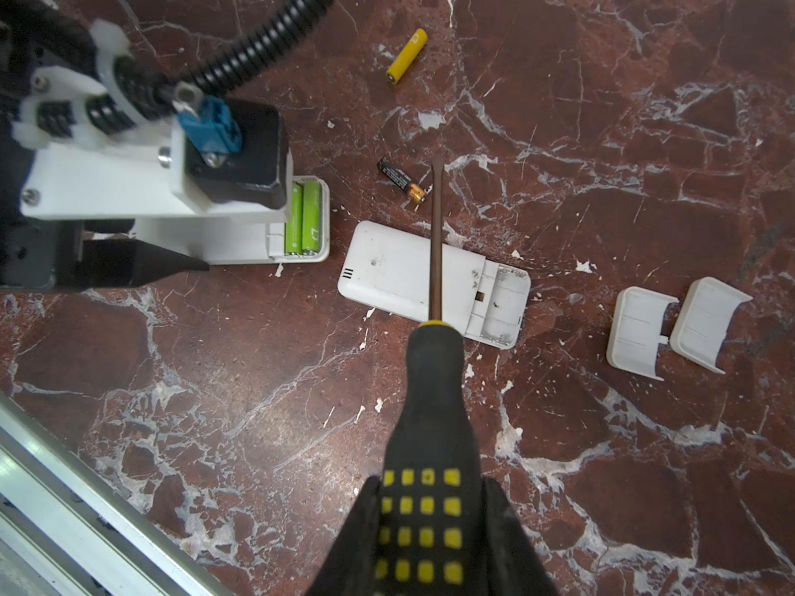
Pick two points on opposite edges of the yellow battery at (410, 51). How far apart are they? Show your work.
Actual size ≈ 4.6 cm
Endpoints: (389, 80), (425, 31)
Size in the image = √((425 − 389)² + (80 − 31)²) = 61 px
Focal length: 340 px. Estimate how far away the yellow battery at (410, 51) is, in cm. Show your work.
Depth = focal length × actual size ÷ size in the image = 340 × 4.6 ÷ 61 = 25.6 cm
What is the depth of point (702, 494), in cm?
22.8
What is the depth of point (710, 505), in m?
0.23
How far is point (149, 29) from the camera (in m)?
0.28
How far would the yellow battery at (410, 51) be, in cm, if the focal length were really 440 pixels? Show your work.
Depth = focal length × actual size ÷ size in the image = 440 × 4.6 ÷ 61 = 33.2 cm
